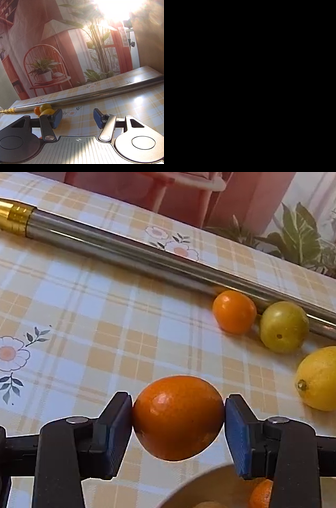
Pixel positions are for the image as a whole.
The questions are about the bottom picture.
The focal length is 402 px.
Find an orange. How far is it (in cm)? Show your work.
Pixel: (177, 416)
Opposite edges: (173, 375), (185, 459)
Size in pixels = √((185 − 173)² + (459 − 375)²) = 85 px
Physical size ≈ 3.0 cm
Depth = focal length × physical size ÷ size in pixels = 402 × 3.0 ÷ 85 = 14.2 cm
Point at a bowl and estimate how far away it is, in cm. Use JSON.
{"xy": [184, 496], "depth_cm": 20.0}
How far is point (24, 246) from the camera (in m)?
0.351
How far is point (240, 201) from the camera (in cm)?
77.1
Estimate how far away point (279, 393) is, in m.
0.324
